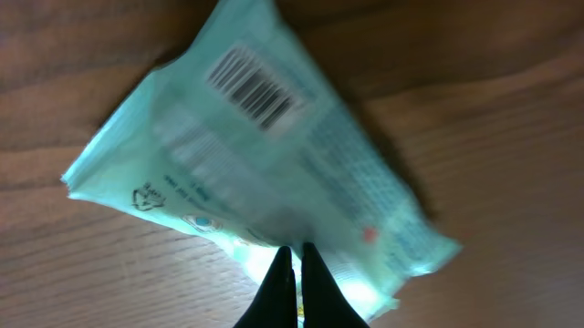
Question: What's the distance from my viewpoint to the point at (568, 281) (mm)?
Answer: 158 millimeters

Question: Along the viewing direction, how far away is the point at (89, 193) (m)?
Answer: 0.110 meters

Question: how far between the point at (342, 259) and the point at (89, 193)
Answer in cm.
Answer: 10.4 centimeters

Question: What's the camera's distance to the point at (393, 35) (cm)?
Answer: 10.5 centimeters

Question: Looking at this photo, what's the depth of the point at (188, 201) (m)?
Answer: 0.111 meters

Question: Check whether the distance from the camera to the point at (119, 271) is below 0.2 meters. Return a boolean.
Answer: true

